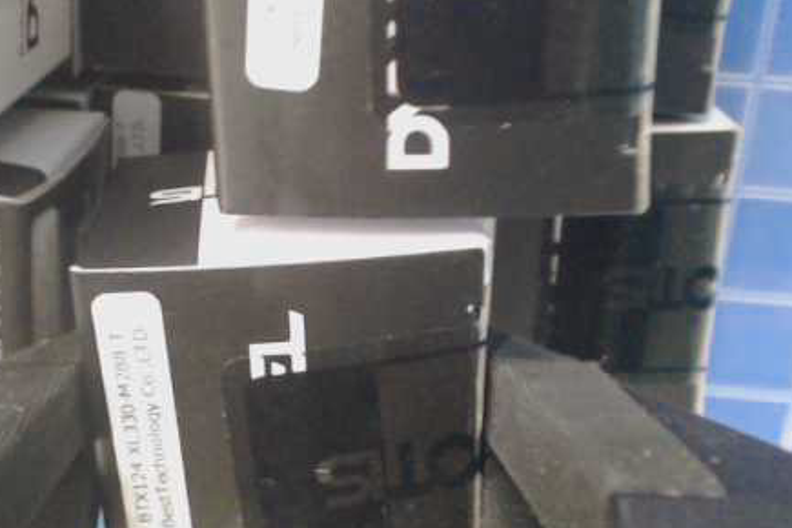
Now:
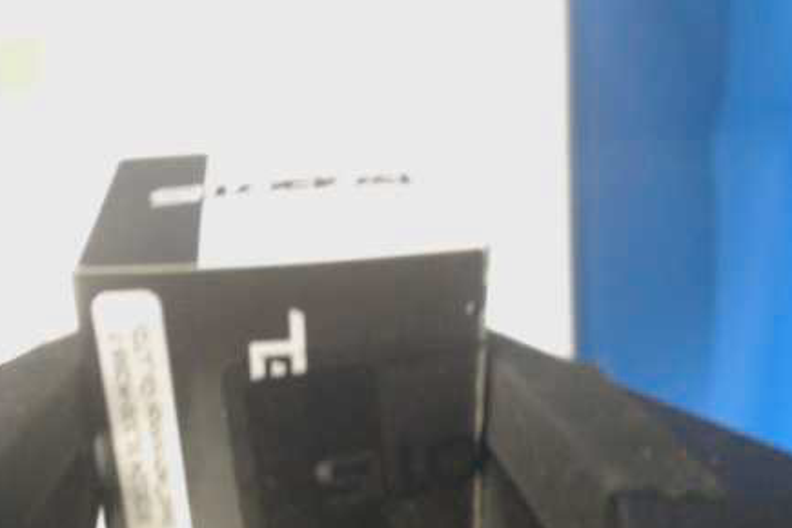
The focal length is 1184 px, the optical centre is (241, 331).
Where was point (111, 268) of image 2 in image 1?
moved
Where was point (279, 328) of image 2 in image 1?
moved
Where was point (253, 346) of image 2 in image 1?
moved
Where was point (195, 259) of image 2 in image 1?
moved
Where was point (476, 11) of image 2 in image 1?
out of view
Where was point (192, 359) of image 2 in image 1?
moved
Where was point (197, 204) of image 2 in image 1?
moved
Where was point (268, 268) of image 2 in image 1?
moved
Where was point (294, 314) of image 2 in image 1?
moved
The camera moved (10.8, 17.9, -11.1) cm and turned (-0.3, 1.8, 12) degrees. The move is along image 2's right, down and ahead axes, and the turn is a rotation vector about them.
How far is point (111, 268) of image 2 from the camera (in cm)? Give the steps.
Match in image 1: it moved, so can't triangulate
Depth ~ 11.8 cm
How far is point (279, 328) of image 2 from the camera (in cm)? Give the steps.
Match in image 1: it moved, so can't triangulate
Depth ~ 11.8 cm
